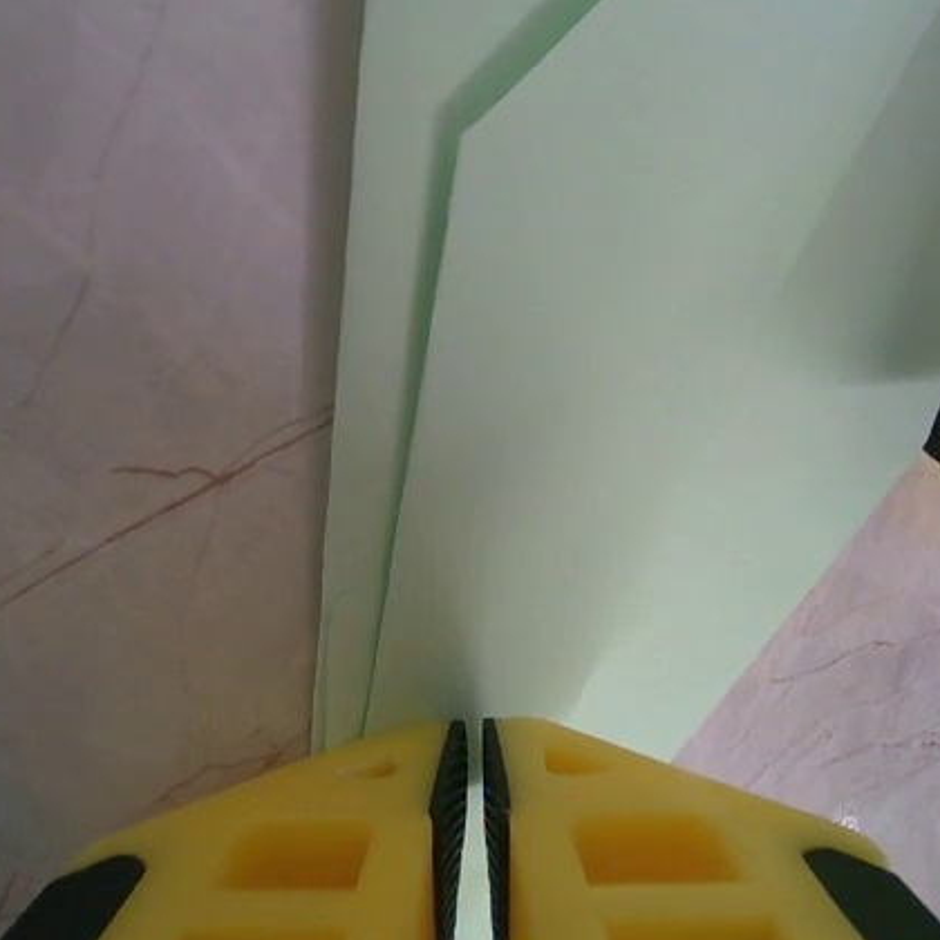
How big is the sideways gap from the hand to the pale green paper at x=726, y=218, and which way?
right 2.6 cm
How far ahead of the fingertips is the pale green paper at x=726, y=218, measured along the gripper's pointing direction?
2.0 cm
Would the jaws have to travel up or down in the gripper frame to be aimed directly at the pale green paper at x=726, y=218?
up
